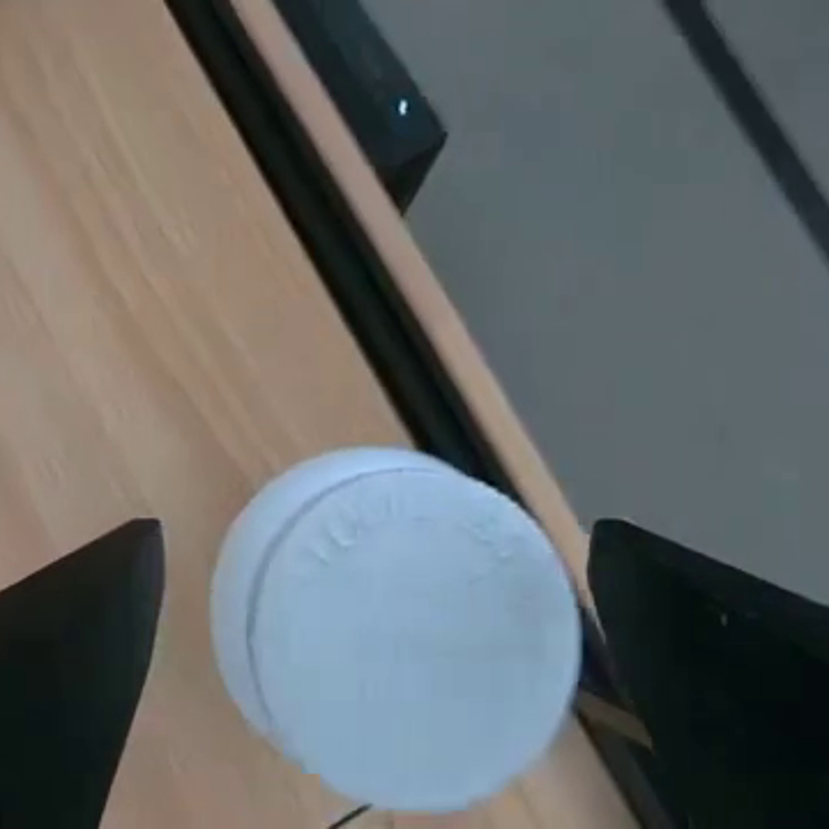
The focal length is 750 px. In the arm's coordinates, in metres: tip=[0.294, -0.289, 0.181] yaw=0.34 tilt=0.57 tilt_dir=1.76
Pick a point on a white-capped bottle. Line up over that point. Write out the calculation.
White-capped bottle: pixel (394, 627)
Spot straight below the gripper: (388, 547)
Error right in the picture ≈ 0.001 m
Error up in the picture ≈ -0.011 m
Picture right, in the arm's axes = (cos(yaw), sin(yaw)) = (cos(0.34), sin(0.34)) = (0.943, 0.333)
Picture up, in the arm's axes = (-sin(yaw), cos(yaw)) = (-0.333, 0.943)
Move = error right * picture right + error up * picture up = 0.001 * (0.943, 0.333) + (-0.011) * (-0.333, 0.943) = (0.005, -0.010) m
Goal = tip + move = (0.294, -0.289) + (0.005, -0.010) = (0.299, -0.299) m
Length of the move = sqrt(0.005^2 + (-0.010)^2) = 0.011 m
Lined up before the move (within 0.02 m)? 0.011 < 0.02, so yes
